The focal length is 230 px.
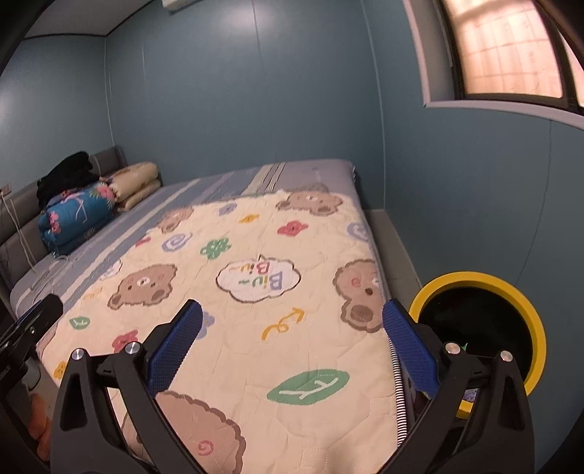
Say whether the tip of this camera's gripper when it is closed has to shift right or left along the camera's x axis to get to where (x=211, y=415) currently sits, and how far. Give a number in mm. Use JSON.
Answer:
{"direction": "left", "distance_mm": 110}

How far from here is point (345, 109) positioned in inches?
57.69

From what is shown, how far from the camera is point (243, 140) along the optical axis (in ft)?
5.562

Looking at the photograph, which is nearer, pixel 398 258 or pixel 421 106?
pixel 421 106

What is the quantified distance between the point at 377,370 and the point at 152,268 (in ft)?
2.094

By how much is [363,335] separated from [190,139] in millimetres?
2032

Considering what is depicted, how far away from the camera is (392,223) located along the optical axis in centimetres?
156.7

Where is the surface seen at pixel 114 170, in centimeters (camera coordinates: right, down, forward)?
(-192.3, -70.6, 175.4)

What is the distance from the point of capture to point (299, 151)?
5.543 ft

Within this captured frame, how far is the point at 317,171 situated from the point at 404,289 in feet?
2.721

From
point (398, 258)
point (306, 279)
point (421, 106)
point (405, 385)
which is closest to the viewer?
point (405, 385)

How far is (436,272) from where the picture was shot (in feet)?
2.715

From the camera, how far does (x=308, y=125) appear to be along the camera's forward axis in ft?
5.161

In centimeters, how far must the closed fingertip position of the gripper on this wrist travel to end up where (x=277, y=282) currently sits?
32.9

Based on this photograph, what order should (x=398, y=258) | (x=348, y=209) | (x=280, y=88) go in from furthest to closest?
(x=280, y=88)
(x=398, y=258)
(x=348, y=209)

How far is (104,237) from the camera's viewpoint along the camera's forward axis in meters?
1.030

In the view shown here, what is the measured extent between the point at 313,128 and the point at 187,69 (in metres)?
1.265

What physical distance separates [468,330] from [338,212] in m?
0.491

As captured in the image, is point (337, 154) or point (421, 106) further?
point (337, 154)

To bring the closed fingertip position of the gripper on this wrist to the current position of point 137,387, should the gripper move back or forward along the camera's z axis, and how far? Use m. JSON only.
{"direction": "back", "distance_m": 0.084}

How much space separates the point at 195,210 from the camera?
0.893 meters

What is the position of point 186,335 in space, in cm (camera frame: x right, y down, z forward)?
(-5.1, 4.7, 9.0)

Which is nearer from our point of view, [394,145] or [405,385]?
[405,385]

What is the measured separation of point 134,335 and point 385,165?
1821mm

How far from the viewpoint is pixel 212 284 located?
0.482 metres

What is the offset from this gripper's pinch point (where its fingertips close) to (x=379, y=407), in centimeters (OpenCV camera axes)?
(10.1, 16.6, 6.3)

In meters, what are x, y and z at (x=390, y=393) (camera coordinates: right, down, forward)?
(0.119, 0.193, 0.207)
